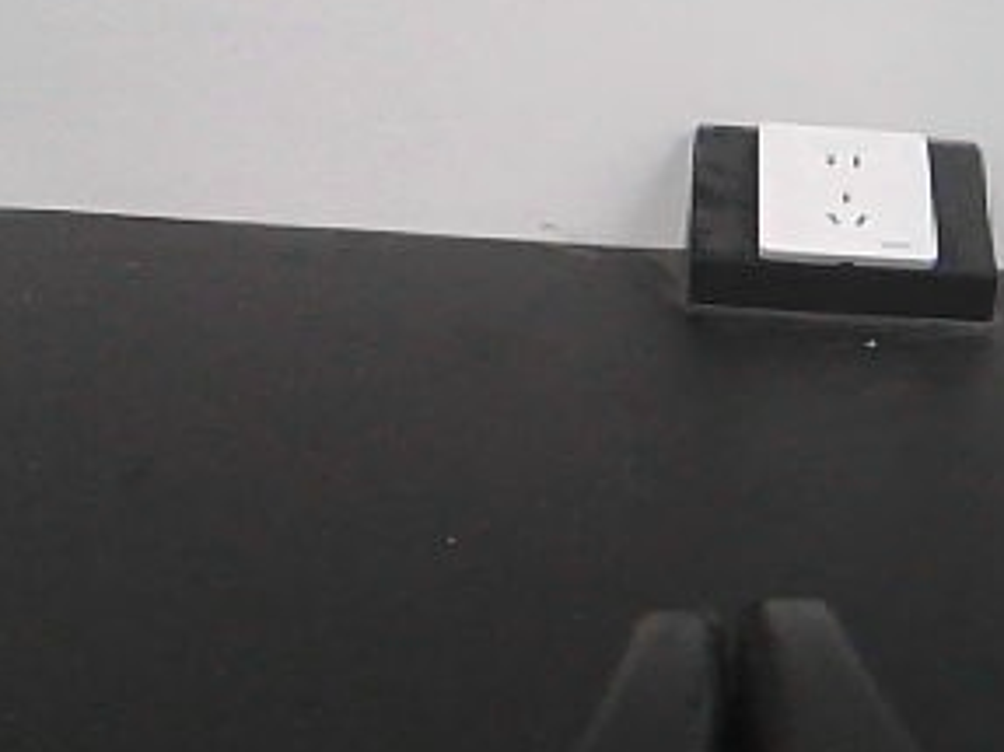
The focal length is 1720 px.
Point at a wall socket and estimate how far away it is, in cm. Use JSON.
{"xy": [844, 190], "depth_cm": 83.8}
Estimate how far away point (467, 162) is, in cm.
88.0
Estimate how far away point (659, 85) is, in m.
0.871
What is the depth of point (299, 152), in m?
0.874
